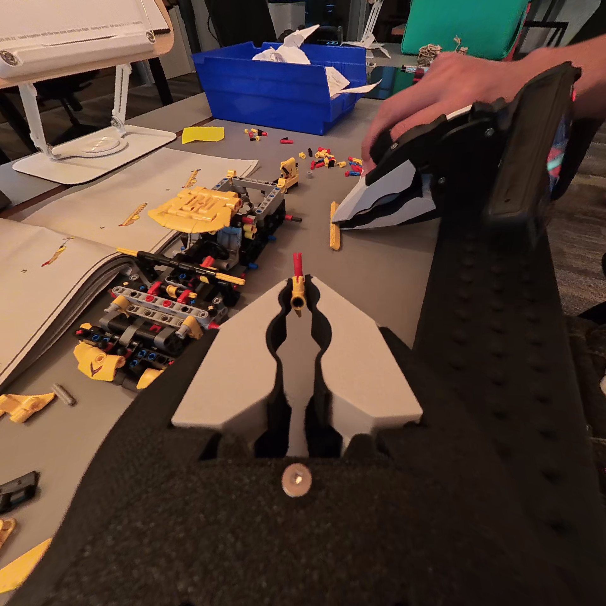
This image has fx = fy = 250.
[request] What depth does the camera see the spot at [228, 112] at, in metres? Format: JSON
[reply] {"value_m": 0.536}
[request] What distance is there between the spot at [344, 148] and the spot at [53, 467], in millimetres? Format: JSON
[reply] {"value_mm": 530}
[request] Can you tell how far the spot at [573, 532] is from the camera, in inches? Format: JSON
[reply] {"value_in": 4.6}
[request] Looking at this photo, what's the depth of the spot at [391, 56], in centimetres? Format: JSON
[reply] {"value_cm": 105.2}
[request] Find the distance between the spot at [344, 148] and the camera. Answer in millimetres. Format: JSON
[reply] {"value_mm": 453}
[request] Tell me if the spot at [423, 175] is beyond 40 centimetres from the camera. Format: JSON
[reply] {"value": false}
